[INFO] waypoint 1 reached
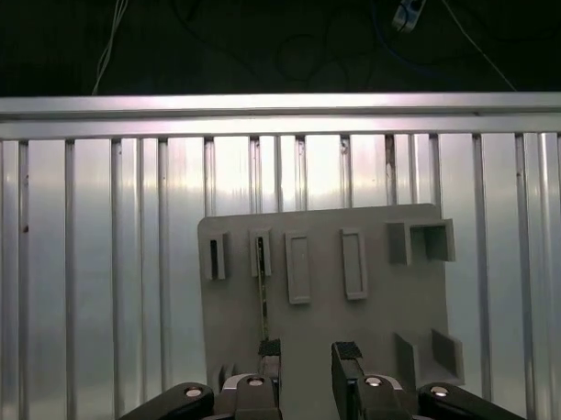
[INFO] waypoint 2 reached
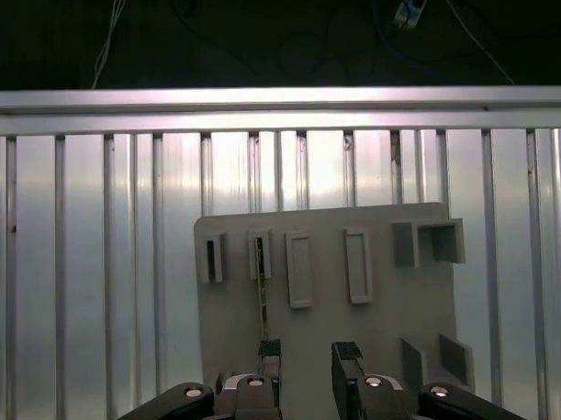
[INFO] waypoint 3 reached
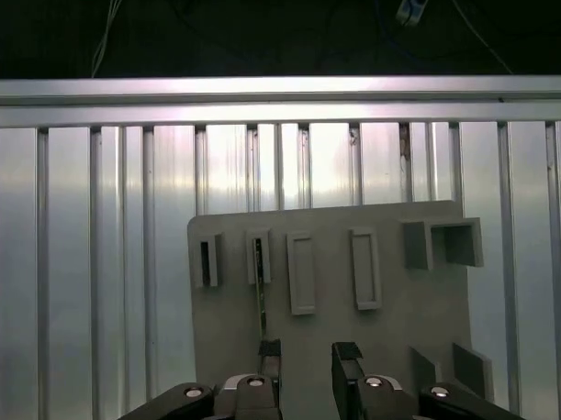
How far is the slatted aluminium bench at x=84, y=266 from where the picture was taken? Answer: 27.3 centimeters
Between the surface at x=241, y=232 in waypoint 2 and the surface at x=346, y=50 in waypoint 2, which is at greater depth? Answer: the surface at x=346, y=50 in waypoint 2
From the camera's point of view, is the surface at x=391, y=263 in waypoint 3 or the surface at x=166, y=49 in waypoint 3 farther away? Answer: the surface at x=166, y=49 in waypoint 3
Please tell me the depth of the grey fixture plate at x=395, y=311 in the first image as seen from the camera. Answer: 30.6 centimeters
